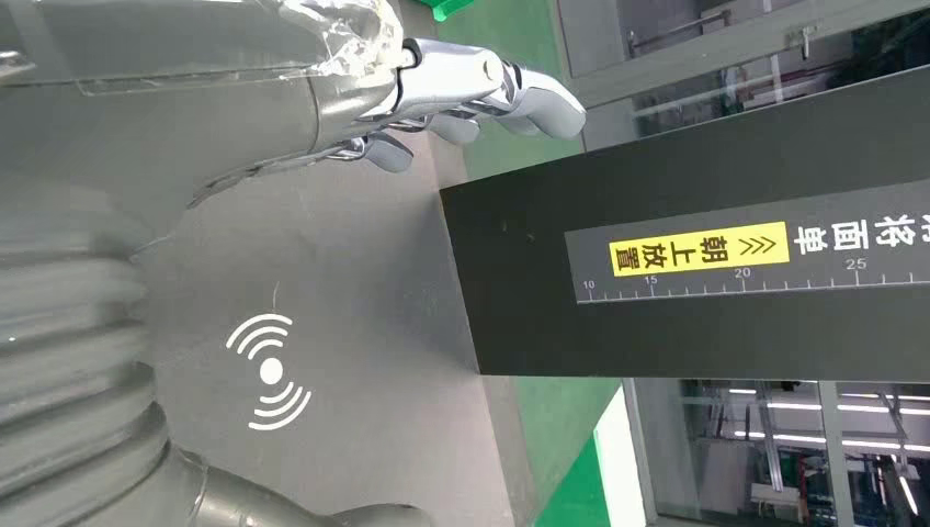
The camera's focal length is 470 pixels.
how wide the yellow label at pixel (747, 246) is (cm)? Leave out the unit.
2.1
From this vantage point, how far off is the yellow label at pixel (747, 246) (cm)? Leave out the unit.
25.5
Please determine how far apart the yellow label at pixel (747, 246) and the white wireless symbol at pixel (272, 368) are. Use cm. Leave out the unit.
25.5
